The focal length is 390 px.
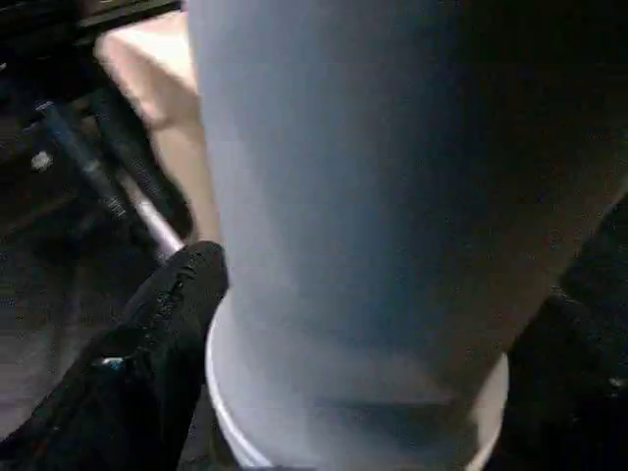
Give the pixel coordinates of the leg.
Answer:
(364, 177)

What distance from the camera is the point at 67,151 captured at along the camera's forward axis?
28.6 centimetres
